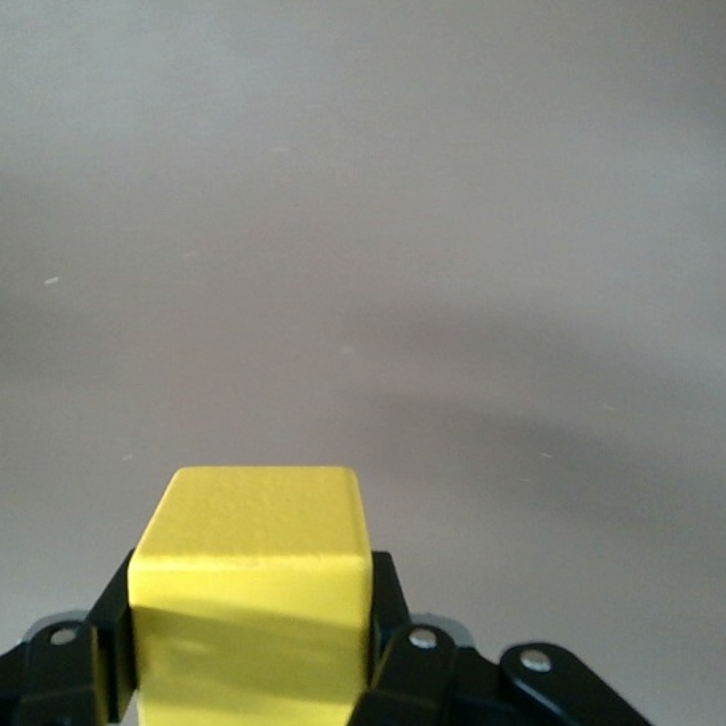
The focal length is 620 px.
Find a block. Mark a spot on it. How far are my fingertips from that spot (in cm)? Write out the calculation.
Where the fingertips would meet: pixel (264, 585), depth ≈ 16.4 cm
Block: pixel (249, 572), depth ≈ 12.0 cm
Ahead = object depth - fingertip depth = 12.0 - 16.4 = -4.4 cm
Right of the fingertips ≈ 0.0 cm
Down from the fingertips ≈ -1.8 cm
Distance = sqrt(ahead^2 + right^2 + down^2) = sqrt((-4.4)^2 + 0.0^2 + (-1.8)^2) = 4.8 cm
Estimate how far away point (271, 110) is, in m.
0.40
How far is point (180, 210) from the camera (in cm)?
42.1
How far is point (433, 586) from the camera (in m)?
0.50
